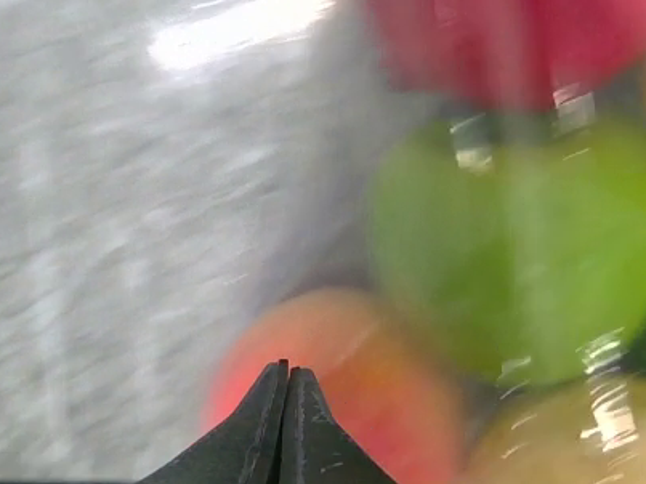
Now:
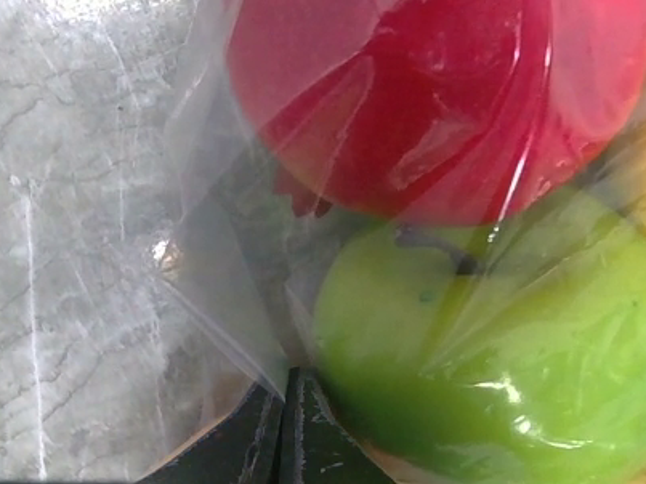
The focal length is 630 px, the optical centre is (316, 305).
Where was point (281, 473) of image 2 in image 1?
on the gripper
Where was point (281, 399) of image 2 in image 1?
on the gripper
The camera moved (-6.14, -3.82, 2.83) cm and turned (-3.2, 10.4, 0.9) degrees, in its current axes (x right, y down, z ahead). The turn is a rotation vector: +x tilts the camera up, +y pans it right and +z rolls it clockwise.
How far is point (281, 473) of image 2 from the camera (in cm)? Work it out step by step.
Match in image 1: it moves with the camera, so can't triangulate
Depth ≈ 8.8 cm
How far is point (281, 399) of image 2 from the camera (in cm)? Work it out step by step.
Match in image 1: it moves with the camera, so can't triangulate
Depth ≈ 12.0 cm
